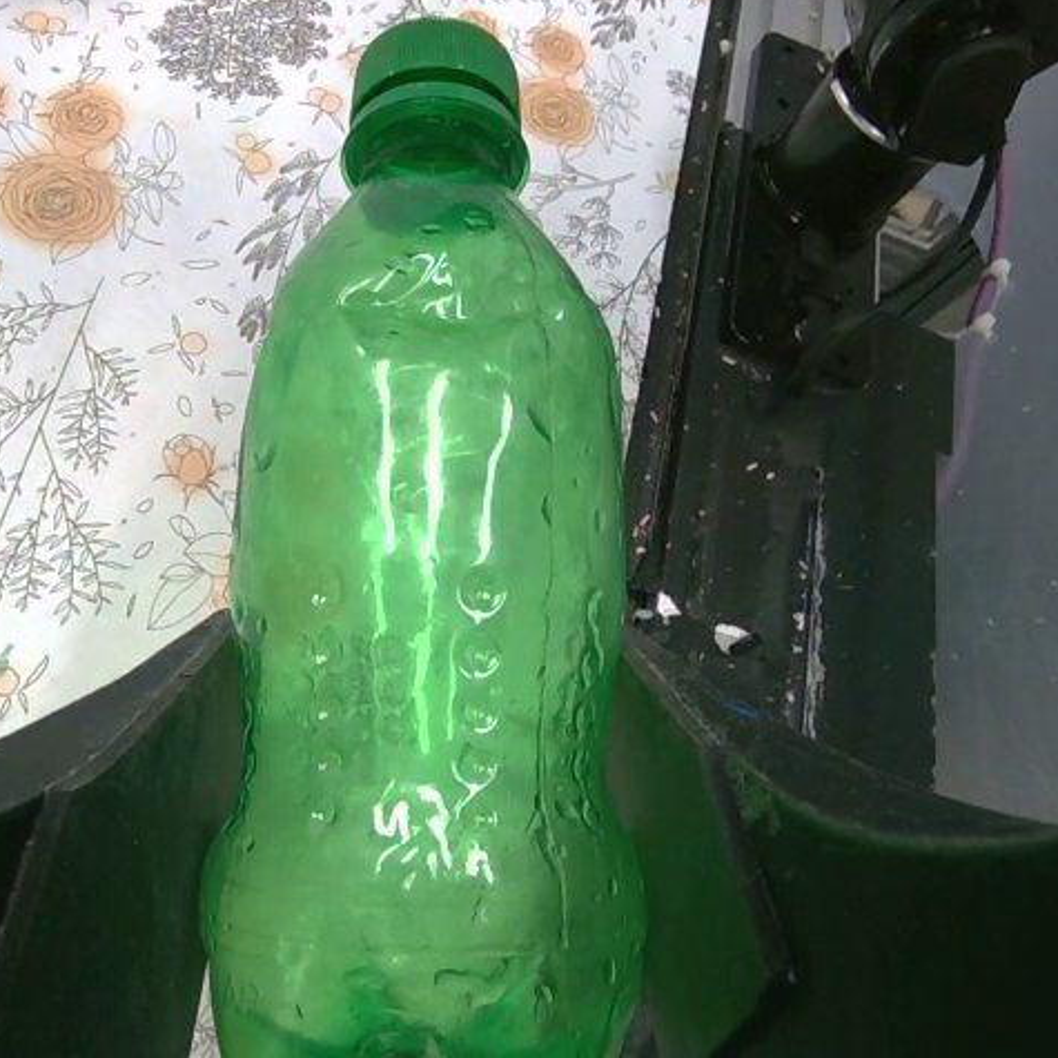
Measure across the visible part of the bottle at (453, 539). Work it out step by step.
True size ≈ 5.2 cm
Opposite edges: (237, 539), (622, 539)
Size in the image = 622 − 237 = 385 px
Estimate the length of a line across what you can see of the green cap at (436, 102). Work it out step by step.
True size ≈ 2.8 cm
Opposite edges: (352, 100), (516, 104)
Size in the image = √((516 − 352)² + (104 − 100)²) = 164 px
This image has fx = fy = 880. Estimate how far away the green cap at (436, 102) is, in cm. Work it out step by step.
Distance from the camera = focal length × true size ÷ size in the image = 880 × 2.8 ÷ 164 = 15.0 cm
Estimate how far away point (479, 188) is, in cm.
13.3
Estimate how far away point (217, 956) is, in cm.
10.5
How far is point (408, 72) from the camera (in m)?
0.140
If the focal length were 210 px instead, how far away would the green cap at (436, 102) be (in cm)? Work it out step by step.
Distance from the camera = focal length × true size ÷ size in the image = 210 × 2.8 ÷ 164 = 3.6 cm
